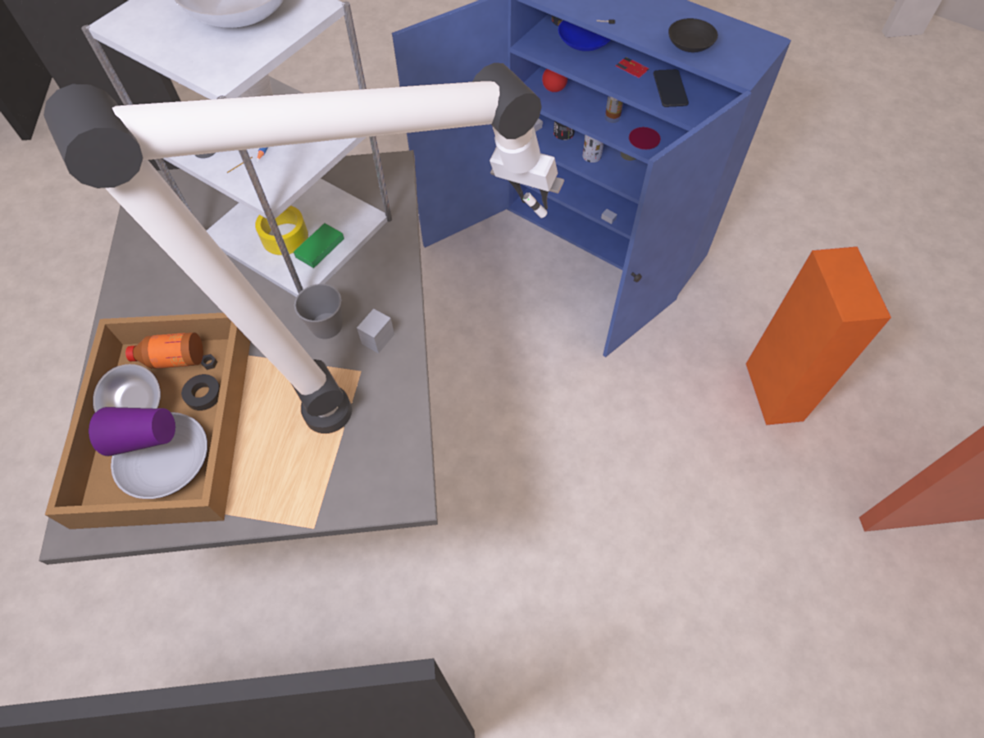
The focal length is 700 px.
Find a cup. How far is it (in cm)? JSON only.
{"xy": [320, 308], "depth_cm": 137.8}
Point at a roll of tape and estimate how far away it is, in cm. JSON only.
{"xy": [196, 385], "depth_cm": 129.5}
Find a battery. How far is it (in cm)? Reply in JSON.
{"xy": [535, 205], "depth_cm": 114.7}
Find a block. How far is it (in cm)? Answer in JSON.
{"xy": [375, 330], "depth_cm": 130.5}
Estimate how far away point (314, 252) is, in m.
1.431
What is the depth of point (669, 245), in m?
2.060
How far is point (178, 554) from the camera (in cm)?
204.3
